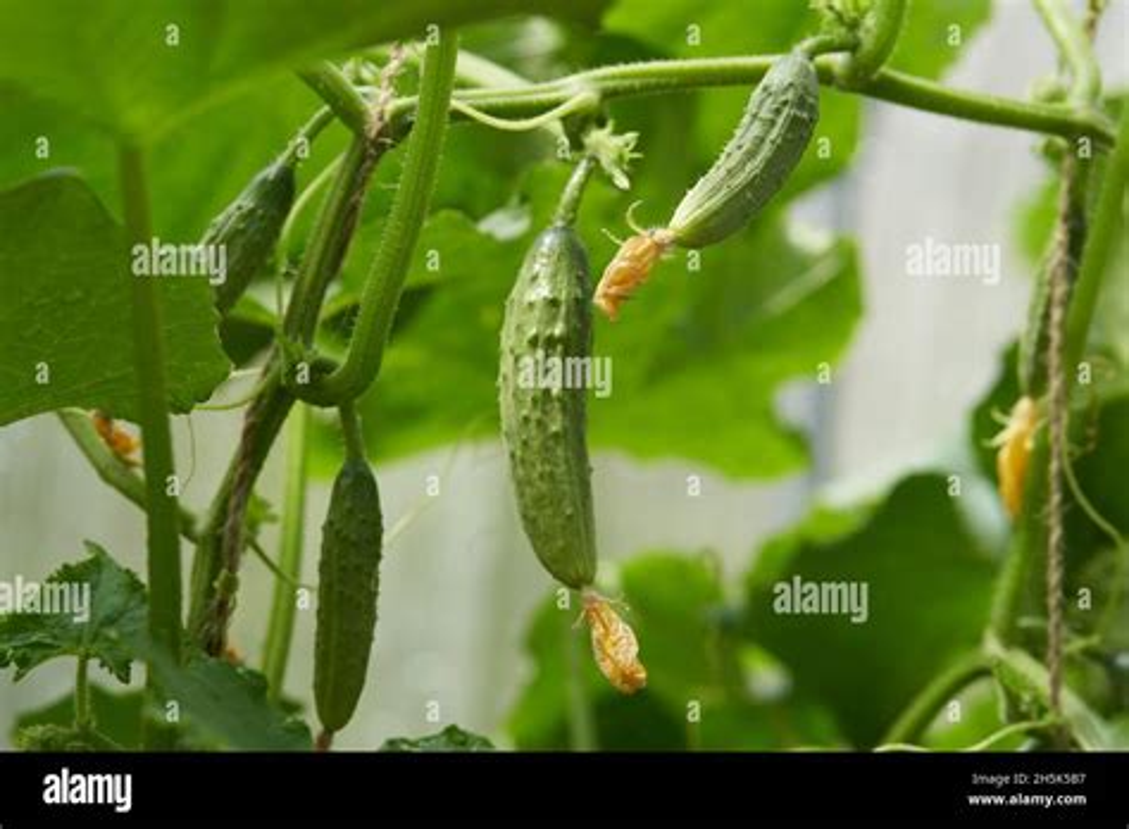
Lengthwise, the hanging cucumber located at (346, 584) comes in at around eighty-four millimetres.
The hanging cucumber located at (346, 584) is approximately fifteen millimetres in width.
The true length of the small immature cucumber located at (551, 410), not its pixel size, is eighty-six millimetres.
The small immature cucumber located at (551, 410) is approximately twenty millimetres in width.
